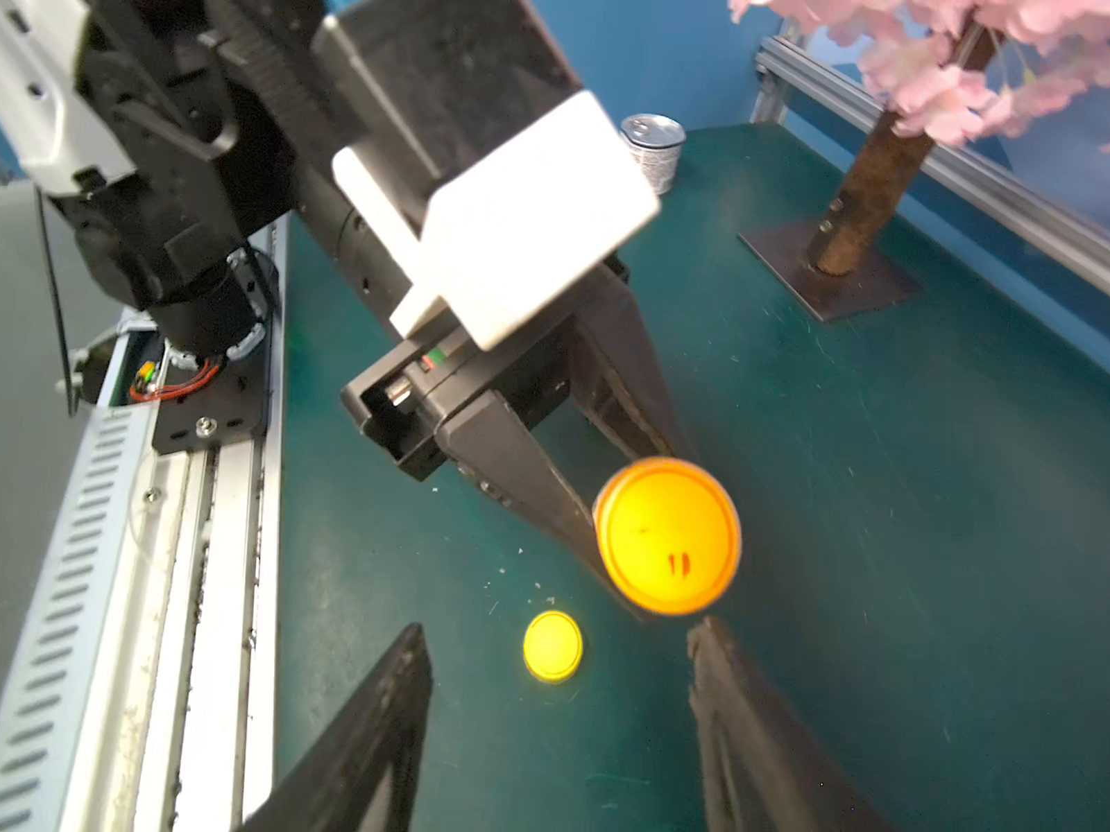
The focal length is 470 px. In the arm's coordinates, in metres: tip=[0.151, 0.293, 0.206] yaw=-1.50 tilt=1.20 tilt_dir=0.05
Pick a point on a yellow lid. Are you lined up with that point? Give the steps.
Yellow lid: pixel (664, 512)
Spot straight below the gripper: (530, 768)
Error right in the image ≈ 0.027 m
Error up in the image ≈ 0.031 m
Image right, in the arm's axes = (cos(yaw), sin(yaw)) = (cos(-1.50), sin(-1.50)) = (0.071, -0.997)
Image up, in the arm's axes = (-sin(yaw), cos(yaw)) = (0.997, 0.071)
Move = error right × image right + error up × image up = 0.027 × (0.071, -0.997) + 0.031 × (0.997, 0.071) = (0.033, -0.025) m
Target = tip + move = (0.151, 0.293) + (0.033, -0.025) = (0.184, 0.268) m
Distance to move = √(0.033² + (-0.025)²) = 0.041 m
Lined up (within 0.02 m)? 0.041 ≥ 0.02, so no
